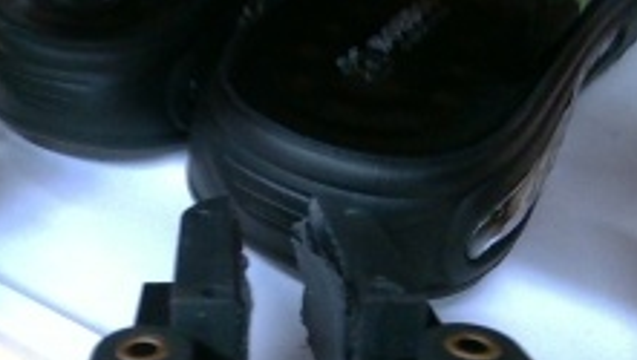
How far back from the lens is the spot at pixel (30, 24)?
14.1 cm

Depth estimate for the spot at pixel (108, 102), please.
14.2 cm

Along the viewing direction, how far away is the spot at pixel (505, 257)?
13.6 cm

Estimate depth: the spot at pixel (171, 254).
13.7 cm

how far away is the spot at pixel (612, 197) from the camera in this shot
14.8 cm

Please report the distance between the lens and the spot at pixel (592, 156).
15.6 cm

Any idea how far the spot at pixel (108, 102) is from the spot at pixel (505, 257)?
9.4 cm

